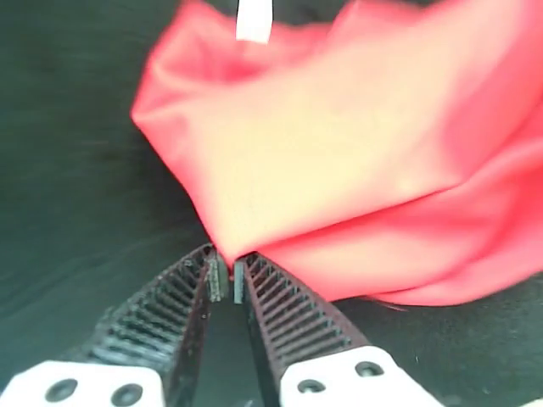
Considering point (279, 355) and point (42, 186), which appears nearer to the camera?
point (279, 355)

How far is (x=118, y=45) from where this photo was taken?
0.181 meters

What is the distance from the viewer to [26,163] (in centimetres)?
18.5

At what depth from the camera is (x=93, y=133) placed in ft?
0.604

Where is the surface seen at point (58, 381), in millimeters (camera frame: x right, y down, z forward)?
(-37, 33, 71)

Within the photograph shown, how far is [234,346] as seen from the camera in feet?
0.651

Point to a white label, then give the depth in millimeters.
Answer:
[252, 20], 175 millimeters

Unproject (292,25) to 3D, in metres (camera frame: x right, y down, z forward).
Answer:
(0.014, -0.080, 0.180)

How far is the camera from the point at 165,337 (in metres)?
0.087

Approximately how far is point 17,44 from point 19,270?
0.107 metres

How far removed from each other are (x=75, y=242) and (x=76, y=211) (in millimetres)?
16

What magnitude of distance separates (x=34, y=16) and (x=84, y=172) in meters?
0.074

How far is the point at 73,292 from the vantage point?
0.192 meters

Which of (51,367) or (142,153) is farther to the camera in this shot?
(142,153)

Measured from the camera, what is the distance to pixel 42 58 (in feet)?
0.590

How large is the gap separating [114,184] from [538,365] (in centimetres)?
23.9

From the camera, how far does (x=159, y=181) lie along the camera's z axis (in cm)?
18.7

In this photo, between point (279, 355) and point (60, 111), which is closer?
point (279, 355)
